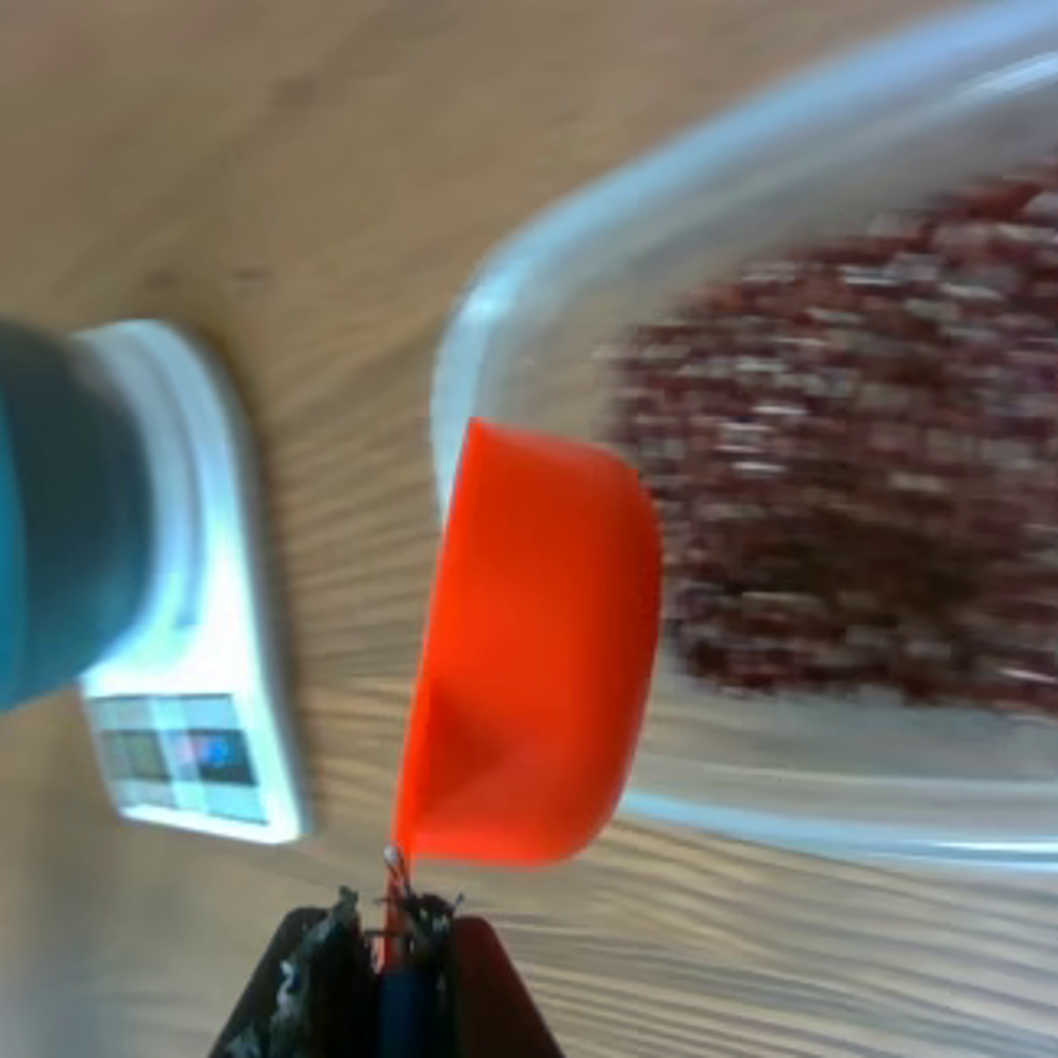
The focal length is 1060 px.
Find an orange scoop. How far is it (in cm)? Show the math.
Pixel: (542, 633)
Endpoints: (495, 862), (579, 444)
Span in pixels = sqrt((579 - 495)^2 + (862 - 444)^2) = 426 px
Actual span: about 5.5 cm
Depth = focal length * actual span / span in pixels = 1060 * 5.5 / 426 = 13.7 cm
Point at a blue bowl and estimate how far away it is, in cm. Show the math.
Pixel: (14, 473)
Endpoints: (4, 324), (26, 698)
Span in pixels = sqrt((26 - 4)^2 + (698 - 324)^2) = 375 px
Actual span: about 13.6 cm
Depth = focal length * actual span / span in pixels = 1060 * 13.6 / 375 = 38.4 cm
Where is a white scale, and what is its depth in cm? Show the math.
Pixel: (180, 688)
Endpoints: (128, 324), (205, 830)
Span in pixels = sqrt((205 - 128)^2 + (830 - 324)^2) = 512 px
Actual span: about 21.3 cm
Depth = focal length * actual span / span in pixels = 1060 * 21.3 / 512 = 44.1 cm
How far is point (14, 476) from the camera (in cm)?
35.2
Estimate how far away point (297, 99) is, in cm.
37.5
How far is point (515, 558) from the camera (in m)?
0.127
